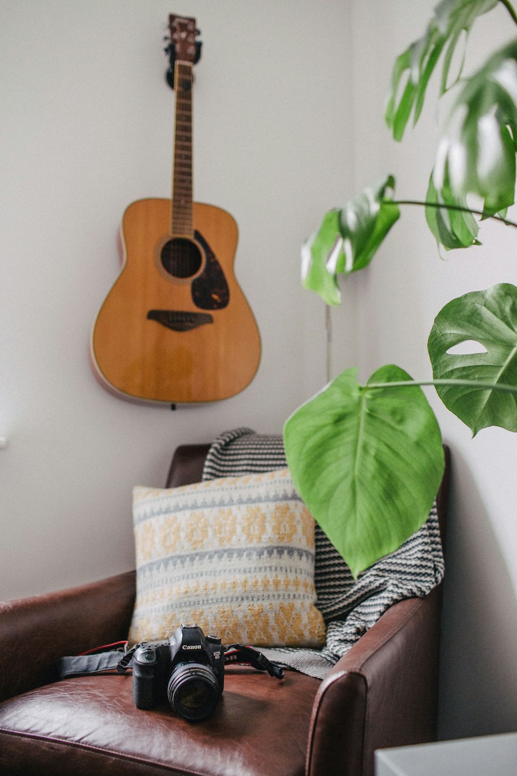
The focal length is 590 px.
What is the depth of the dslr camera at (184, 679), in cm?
88.5
